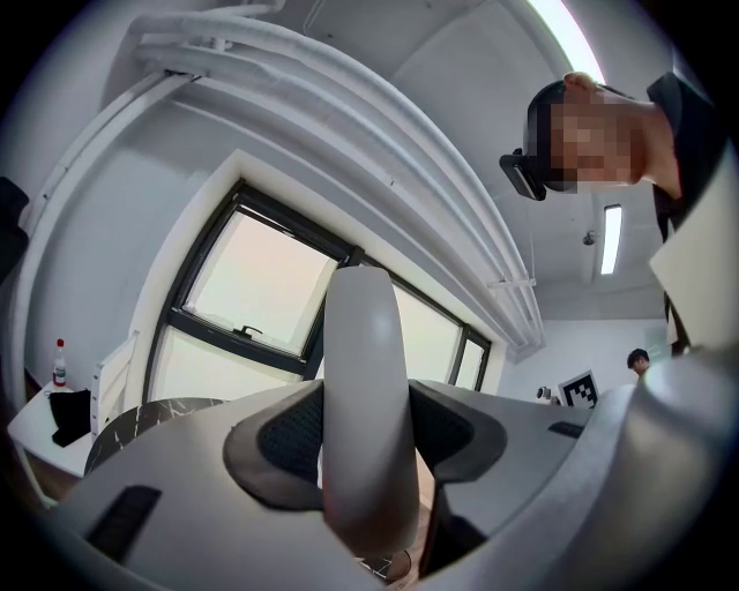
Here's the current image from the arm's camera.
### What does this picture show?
A tilted fisheye view of a white room with pipes along the ceiling, dark-framed windows, a gripper in the foreground and a person wearing a head-mounted device on the right.

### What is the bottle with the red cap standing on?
A white table

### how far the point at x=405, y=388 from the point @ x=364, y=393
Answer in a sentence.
My estimate is 0.024 meters.

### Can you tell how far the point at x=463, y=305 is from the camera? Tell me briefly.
1.464 meters, roughly.

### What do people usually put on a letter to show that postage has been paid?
A stamp

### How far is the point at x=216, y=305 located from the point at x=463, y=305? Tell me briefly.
Somewhere around 1.859 meters.

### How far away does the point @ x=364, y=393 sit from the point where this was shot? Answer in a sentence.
That's 0.086 meters.

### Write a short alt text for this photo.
Fisheye view past a grey gripper towards dark-framed windows, with a person at the right whose face is pixelated.

